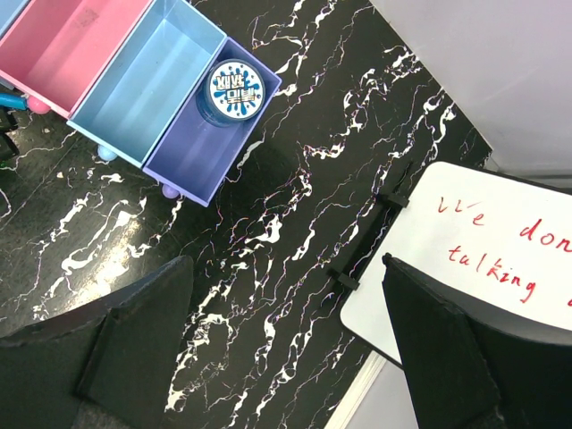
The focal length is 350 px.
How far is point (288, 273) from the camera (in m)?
0.498
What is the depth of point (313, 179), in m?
0.499
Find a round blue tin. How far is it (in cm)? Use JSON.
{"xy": [234, 89], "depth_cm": 37.3}
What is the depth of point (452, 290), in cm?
10.4
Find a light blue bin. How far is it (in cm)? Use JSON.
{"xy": [144, 89], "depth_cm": 40.3}
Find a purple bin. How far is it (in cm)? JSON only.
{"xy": [192, 171], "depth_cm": 43.1}
